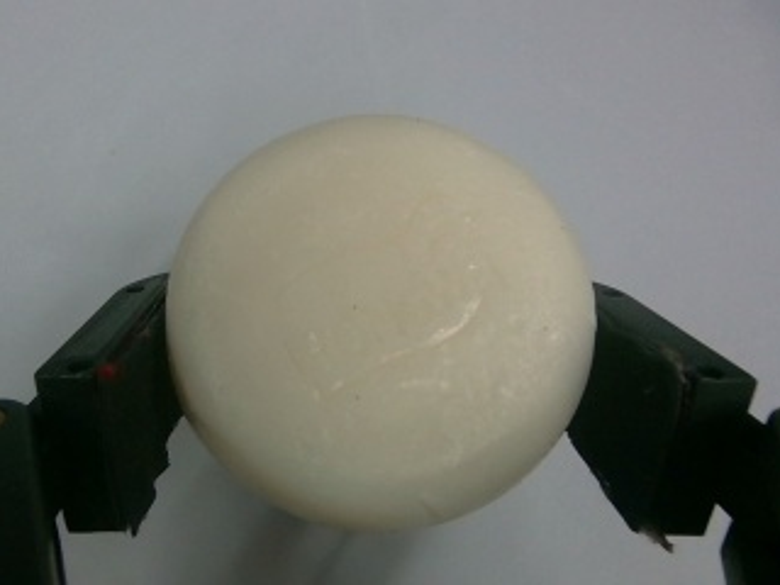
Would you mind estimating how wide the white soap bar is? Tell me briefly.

Width-wise, the white soap bar comes in at 6.2 cm.

